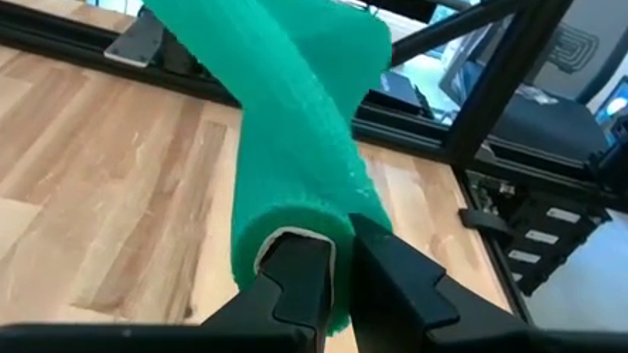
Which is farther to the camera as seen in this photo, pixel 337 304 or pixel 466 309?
pixel 337 304

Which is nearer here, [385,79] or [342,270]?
[342,270]

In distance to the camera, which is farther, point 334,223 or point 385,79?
point 385,79

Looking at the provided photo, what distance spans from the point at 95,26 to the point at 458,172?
0.520 meters

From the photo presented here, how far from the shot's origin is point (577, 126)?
1.658 meters

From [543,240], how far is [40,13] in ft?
2.502

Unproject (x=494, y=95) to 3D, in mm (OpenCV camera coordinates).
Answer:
(214, -98, 556)

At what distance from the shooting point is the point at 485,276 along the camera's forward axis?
468 mm

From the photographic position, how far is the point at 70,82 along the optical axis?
19.65 inches

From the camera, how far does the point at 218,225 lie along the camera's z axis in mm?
402

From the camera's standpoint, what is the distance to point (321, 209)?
0.094 metres

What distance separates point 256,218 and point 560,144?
1.665 meters

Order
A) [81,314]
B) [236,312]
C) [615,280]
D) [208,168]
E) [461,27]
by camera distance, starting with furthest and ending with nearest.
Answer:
1. [615,280]
2. [461,27]
3. [208,168]
4. [81,314]
5. [236,312]

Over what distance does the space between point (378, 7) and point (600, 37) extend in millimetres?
1292

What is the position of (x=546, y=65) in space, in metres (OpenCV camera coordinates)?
(0.920, -0.442, 1.852)

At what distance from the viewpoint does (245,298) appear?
0.215 feet

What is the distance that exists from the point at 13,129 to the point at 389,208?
387 mm

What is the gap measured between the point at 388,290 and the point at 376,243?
0.016m

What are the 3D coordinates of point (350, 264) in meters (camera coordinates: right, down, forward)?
(0.007, 0.018, 0.094)

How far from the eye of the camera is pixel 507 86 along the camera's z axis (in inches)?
21.54

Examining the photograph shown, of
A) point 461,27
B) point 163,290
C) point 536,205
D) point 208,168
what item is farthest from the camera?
point 536,205

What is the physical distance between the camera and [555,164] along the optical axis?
0.680 meters

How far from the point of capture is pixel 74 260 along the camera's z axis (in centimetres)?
32.6
